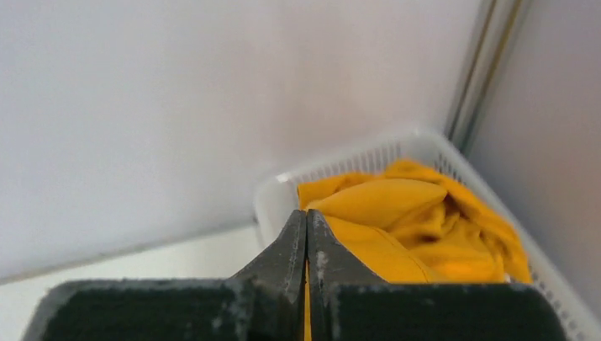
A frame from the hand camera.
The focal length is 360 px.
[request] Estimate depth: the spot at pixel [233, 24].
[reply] Somewhere near 33.4 centimeters.
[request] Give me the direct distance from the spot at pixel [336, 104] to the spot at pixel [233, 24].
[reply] They're about 15.5 centimeters apart.
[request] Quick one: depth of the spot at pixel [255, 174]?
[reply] Its depth is about 49.4 centimeters.
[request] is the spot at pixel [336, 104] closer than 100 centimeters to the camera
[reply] yes
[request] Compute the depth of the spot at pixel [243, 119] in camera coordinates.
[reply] I'd say 41.8 centimeters.
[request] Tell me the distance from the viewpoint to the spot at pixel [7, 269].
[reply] The depth is 53.0 centimeters.
